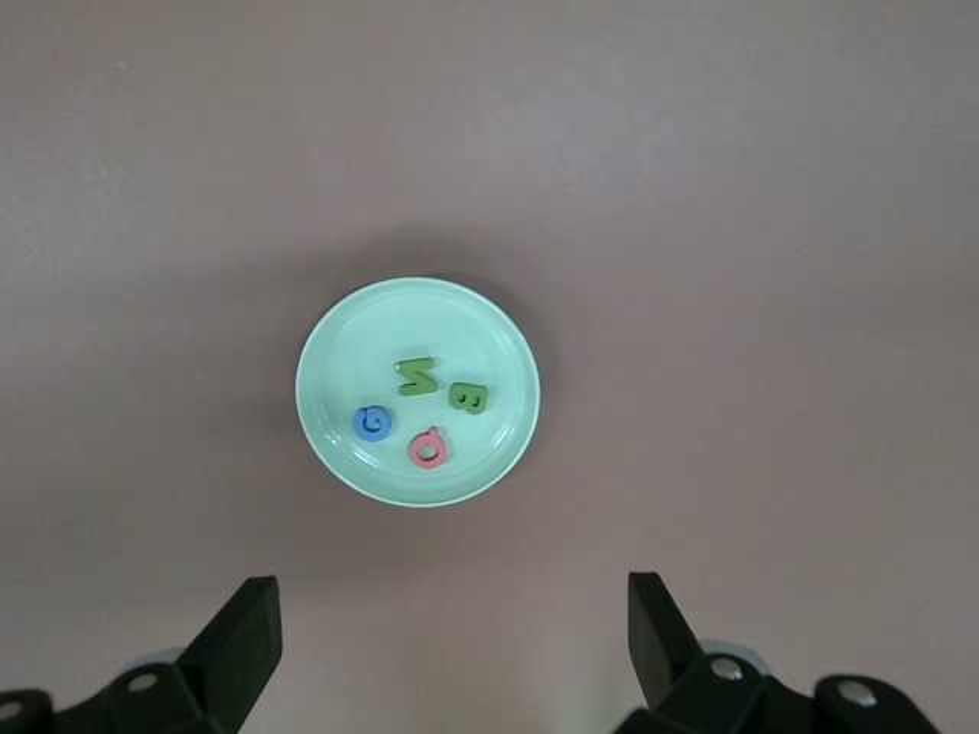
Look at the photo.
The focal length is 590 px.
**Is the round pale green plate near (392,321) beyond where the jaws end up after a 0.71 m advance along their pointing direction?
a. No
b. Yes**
a. No

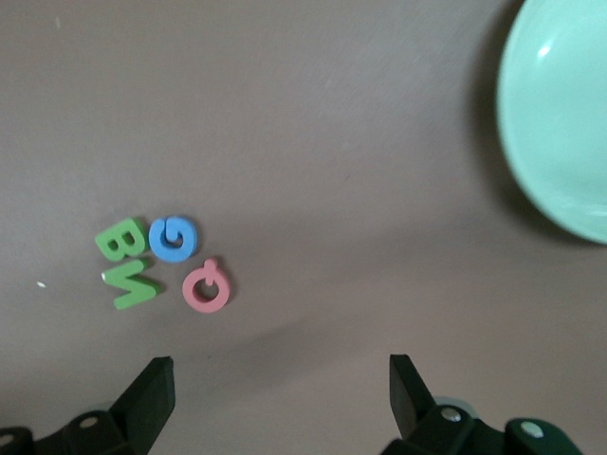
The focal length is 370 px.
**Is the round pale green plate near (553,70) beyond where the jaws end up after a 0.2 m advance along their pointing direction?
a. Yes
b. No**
b. No

